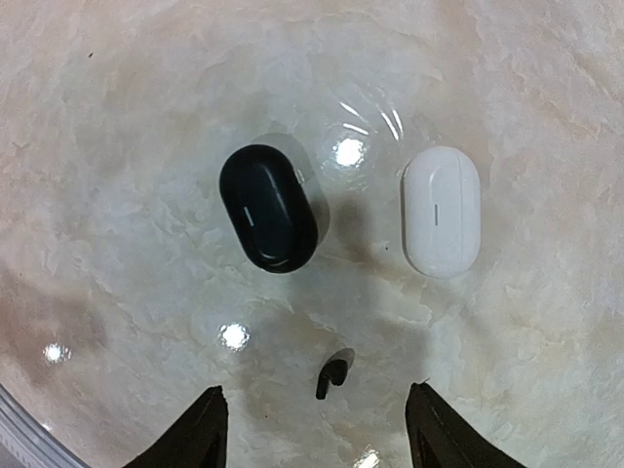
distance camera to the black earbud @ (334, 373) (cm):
18.3
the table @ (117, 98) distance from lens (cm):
17.9
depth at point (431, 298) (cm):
17.9
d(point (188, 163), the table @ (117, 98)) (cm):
7.3
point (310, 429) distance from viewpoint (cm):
19.6
